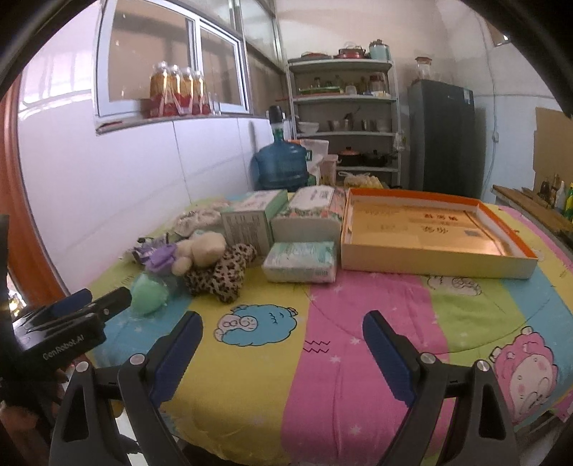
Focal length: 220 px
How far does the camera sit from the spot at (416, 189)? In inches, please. 69.5 inches.
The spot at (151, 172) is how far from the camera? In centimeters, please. 45.5 centimeters.
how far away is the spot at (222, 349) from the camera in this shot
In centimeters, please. 17.2 centimeters.
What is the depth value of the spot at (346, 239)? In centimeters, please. 27.4 centimeters.
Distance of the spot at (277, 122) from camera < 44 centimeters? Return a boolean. False
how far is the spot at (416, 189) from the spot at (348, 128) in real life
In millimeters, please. 878 millimeters.
